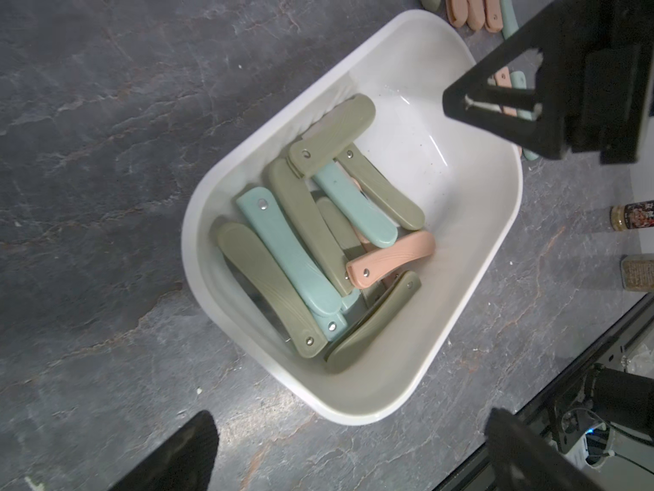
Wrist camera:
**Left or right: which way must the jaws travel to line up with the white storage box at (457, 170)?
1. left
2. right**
2

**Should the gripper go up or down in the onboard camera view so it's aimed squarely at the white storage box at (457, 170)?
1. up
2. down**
1

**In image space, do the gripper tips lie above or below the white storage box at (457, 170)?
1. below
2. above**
1

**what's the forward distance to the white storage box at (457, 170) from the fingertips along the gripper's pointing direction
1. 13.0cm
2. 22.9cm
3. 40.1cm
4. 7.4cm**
2

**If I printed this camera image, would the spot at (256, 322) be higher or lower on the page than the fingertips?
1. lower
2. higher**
2

